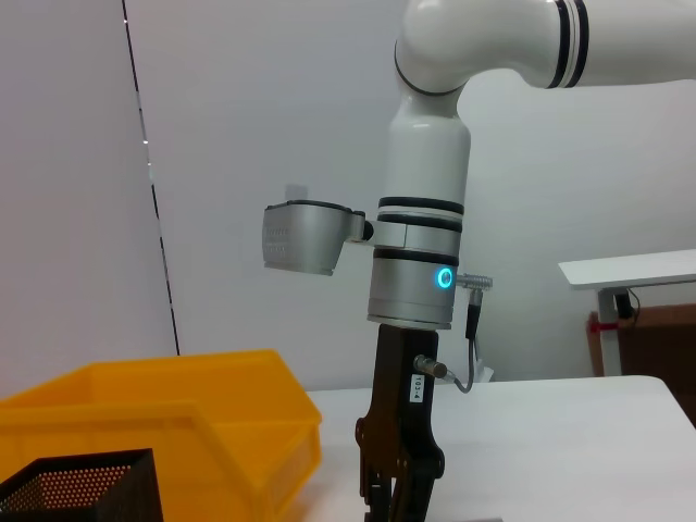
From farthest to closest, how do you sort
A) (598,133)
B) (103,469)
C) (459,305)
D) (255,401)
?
(598,133), (459,305), (255,401), (103,469)

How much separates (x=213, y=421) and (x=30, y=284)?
0.244 m

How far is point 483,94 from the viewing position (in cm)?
233.8

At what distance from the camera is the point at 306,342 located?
85.4cm

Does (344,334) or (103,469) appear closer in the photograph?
(103,469)

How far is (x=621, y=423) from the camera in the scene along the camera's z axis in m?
0.600

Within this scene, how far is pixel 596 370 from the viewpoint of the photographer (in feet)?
7.343

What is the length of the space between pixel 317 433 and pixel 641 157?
207.0cm

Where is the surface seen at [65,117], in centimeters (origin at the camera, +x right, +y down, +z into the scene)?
(-29.9, -15.9, 72.9)

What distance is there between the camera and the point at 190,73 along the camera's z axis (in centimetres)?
85.1

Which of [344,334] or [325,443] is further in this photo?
[344,334]

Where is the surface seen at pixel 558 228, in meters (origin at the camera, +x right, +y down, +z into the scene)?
(0.763, -0.122, 2.337)

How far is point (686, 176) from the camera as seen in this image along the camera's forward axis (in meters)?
2.230

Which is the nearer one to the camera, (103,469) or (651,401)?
(103,469)

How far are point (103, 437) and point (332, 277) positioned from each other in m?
0.431

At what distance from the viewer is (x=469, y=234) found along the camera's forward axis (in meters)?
2.410

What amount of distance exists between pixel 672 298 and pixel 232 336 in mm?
1845

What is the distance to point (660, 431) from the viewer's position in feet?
1.875

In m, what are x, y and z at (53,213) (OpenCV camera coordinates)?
(-0.298, -0.052, 0.694)

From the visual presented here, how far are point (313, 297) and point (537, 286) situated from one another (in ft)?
5.582

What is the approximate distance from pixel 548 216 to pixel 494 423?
5.979ft

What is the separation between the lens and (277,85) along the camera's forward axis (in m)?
0.828

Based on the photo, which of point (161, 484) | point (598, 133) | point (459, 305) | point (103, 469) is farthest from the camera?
point (598, 133)
